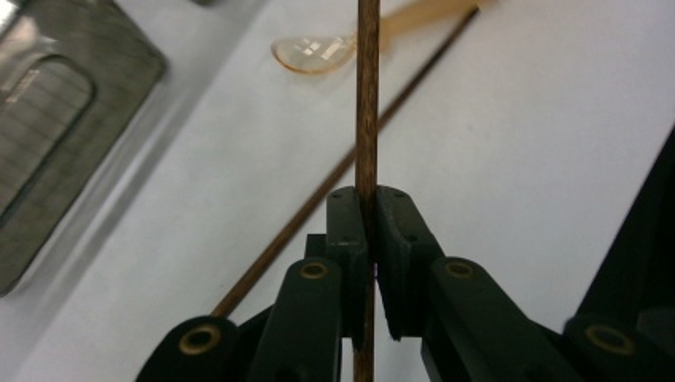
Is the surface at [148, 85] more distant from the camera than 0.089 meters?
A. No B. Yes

B

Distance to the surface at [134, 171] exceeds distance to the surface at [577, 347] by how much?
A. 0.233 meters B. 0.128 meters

B

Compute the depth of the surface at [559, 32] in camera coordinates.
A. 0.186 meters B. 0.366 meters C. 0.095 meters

A

